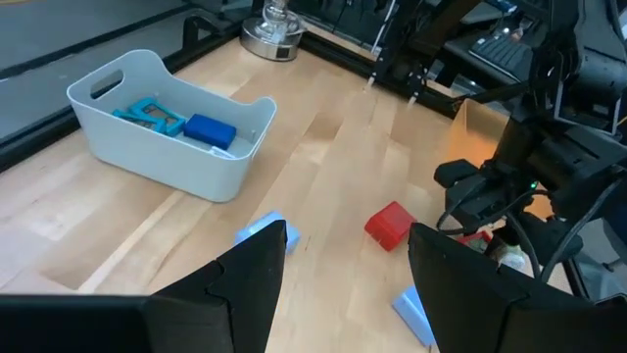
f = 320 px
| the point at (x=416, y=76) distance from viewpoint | 734 mm |
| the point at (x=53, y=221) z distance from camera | 304 mm |
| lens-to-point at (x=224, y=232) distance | 355 mm |
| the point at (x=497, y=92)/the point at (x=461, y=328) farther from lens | the point at (x=497, y=92) |
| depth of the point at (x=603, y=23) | 305 mm |
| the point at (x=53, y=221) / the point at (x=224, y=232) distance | 162 mm |
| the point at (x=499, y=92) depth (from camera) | 683 mm |
